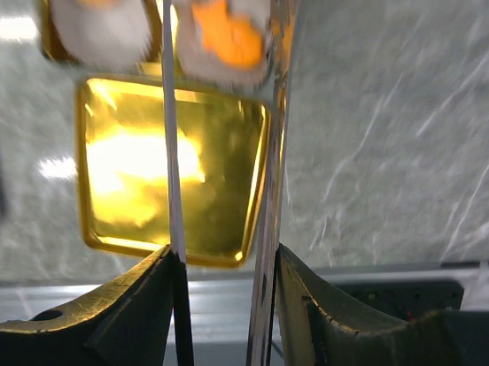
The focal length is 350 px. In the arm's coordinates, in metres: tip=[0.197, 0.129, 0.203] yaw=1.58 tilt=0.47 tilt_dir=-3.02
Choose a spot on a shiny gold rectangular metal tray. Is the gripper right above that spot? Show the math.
Shiny gold rectangular metal tray: pixel (223, 128)
Going straight down, the gripper lands at: (244, 147)
Offset right in the image: about -0.019 m
Offset up in the image: about 0.018 m
Image right, in the arm's axes = (cos(yaw), sin(yaw)) = (cos(1.58), sin(1.58)) = (-0.009, 1.000)
Image up, in the arm's axes = (-sin(yaw), cos(yaw)) = (-1.000, -0.009)
Move = offset right * image right + offset up * image up = -0.019 * (-0.009, 1.000) + 0.018 * (-1.000, -0.009) = (-0.018, -0.019) m
Goal = tip + move = (0.197, 0.129) + (-0.018, -0.019) = (0.179, 0.110) m
Length of the move = sqrt((-0.018)^2 + (-0.019)^2) = 0.026 m
Lined up (within 0.02 m)? 0.026 >= 0.02, so no
